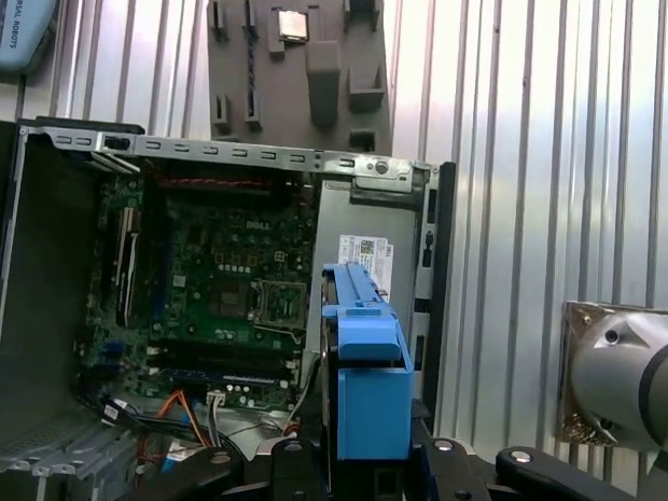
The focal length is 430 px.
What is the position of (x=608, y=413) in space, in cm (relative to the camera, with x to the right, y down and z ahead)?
(28.4, 16.9, 43.8)

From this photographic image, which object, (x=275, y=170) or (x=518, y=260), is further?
(x=518, y=260)

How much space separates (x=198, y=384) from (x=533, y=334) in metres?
0.38

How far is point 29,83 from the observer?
1.655 ft

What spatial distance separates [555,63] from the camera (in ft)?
1.68

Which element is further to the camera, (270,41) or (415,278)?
(270,41)

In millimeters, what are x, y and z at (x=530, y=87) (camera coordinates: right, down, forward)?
(236, -195, 510)

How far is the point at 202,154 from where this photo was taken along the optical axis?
1.061ft

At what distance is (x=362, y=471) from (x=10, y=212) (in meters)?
0.34

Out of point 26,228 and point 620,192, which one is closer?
point 26,228

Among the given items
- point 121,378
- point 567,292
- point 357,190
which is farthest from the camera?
point 567,292

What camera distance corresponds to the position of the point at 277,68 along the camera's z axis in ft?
1.64

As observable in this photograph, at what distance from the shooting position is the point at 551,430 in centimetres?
48.7

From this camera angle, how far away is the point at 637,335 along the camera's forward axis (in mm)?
436

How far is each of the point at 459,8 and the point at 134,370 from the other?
0.57 m

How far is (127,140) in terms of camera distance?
0.32 metres

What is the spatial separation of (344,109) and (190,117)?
18.2 cm

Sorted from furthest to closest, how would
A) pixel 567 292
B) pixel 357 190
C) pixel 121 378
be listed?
pixel 567 292, pixel 121 378, pixel 357 190

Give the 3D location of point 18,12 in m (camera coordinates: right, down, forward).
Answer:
(-0.349, -0.264, 0.470)

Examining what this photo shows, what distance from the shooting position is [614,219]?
0.50 m

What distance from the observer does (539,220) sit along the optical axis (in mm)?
501

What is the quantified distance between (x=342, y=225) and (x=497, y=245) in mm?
245

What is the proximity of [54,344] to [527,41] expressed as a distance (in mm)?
619
